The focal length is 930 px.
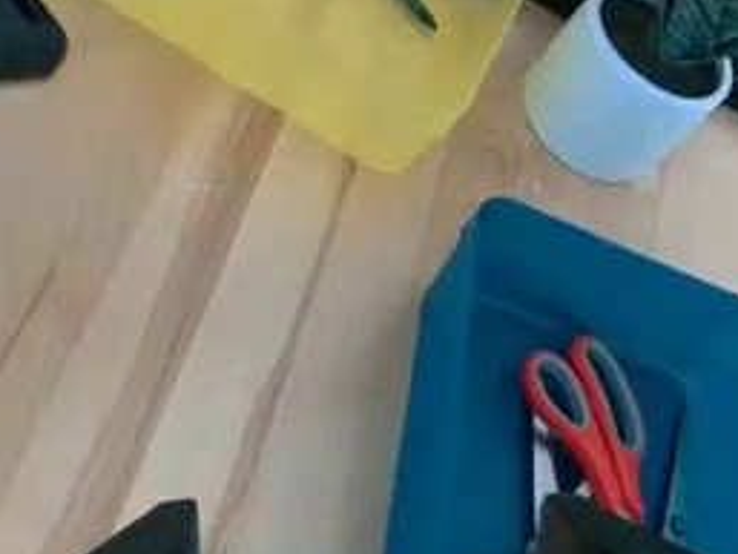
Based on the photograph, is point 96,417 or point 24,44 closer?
point 24,44

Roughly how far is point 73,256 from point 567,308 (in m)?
0.256

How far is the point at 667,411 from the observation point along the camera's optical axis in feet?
1.718

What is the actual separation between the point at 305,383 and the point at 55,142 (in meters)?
0.168

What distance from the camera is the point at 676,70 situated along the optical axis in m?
0.579

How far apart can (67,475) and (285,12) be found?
1.014 feet

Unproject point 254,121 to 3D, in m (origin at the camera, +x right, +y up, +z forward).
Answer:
(-0.063, 0.082, 0.508)

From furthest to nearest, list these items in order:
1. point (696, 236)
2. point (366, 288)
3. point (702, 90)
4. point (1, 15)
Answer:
point (696, 236), point (702, 90), point (366, 288), point (1, 15)

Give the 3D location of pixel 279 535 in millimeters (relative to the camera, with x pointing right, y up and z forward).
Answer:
(-39, -112, 394)

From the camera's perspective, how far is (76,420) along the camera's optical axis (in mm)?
382

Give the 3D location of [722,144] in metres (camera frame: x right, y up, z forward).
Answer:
(0.237, 0.087, 0.670)

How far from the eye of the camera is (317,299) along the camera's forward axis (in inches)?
18.34

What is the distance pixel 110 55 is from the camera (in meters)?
0.490

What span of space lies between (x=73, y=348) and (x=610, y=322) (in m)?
0.283

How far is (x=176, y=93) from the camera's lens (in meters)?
0.496

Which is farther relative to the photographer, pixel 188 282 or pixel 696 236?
pixel 696 236

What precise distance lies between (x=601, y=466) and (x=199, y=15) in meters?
0.304

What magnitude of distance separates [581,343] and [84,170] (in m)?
0.267

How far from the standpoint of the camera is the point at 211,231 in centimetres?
46.0

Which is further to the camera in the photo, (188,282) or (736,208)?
(736,208)

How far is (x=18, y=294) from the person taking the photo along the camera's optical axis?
400 mm

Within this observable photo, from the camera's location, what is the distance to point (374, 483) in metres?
0.427

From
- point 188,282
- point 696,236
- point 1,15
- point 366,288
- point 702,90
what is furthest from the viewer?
point 696,236
